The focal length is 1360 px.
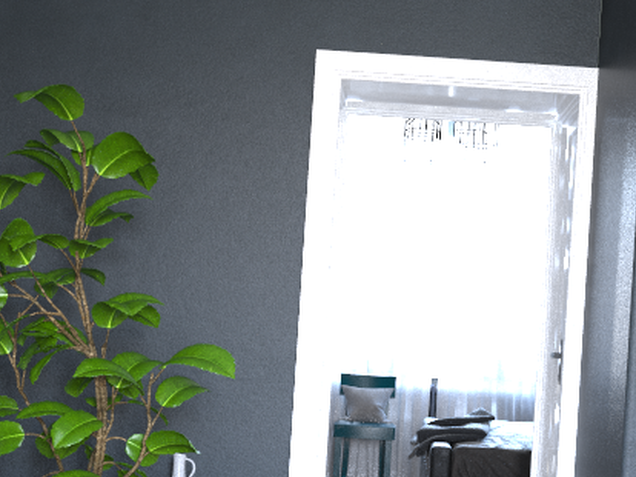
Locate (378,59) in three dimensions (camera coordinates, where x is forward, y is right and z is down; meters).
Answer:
(5.50, 0.25, -0.72)

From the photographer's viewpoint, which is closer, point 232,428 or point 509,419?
point 232,428

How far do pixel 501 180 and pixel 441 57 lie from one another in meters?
4.59

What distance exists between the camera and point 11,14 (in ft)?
18.5

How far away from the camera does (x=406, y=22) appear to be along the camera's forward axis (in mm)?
5537

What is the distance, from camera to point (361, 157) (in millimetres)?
10102

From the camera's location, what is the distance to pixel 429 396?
32.8 feet

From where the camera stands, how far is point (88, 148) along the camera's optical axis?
463 centimetres

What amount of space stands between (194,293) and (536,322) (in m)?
4.85

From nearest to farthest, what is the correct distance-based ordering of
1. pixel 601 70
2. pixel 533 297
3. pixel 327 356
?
pixel 601 70 → pixel 327 356 → pixel 533 297

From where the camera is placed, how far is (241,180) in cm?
554

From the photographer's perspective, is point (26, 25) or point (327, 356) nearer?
point (26, 25)

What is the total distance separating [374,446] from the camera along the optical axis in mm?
9945

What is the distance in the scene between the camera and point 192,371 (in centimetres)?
551

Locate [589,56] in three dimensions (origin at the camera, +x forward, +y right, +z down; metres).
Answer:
(5.49, 1.10, -0.74)

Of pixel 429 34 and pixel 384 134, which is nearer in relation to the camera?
pixel 429 34

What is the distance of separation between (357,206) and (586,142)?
15.5 ft

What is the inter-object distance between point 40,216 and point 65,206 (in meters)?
0.10

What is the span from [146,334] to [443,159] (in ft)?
16.2

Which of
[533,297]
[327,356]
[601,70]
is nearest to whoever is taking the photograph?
[601,70]

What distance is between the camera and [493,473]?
723 centimetres

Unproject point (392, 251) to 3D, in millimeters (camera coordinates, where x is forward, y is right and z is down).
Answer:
(10023, 551, 97)

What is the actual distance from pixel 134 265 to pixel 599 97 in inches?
77.8
